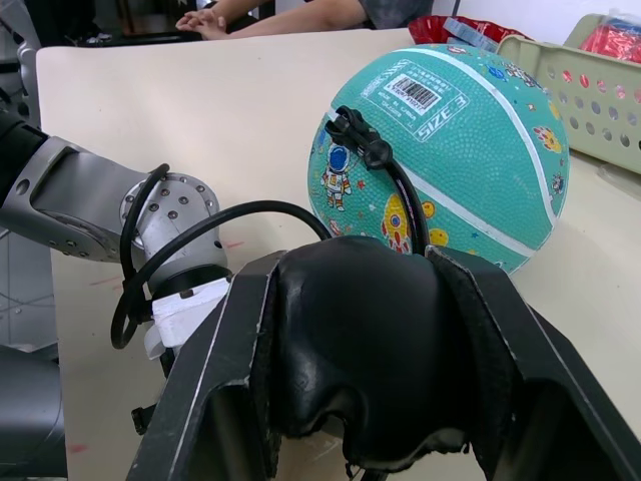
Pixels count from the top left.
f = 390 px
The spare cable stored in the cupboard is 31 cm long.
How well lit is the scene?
Brightly and fairly evenly lit
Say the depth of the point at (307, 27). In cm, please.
The depth is 100.1 cm.
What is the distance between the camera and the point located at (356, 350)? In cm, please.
6.4 cm, roughly.
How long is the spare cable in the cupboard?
31 cm
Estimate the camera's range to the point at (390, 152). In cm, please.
It's roughly 20.6 cm from the lens.
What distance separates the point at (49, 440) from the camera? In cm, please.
I'd say 36.4 cm.
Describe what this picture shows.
A black gripper is in front of a teal ball on a pale table, with a grey robot arm on the left, a basket on the right and a person's hands in the background.
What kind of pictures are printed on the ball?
The ball has colorful cartoon pictures on it, including an astronaut.
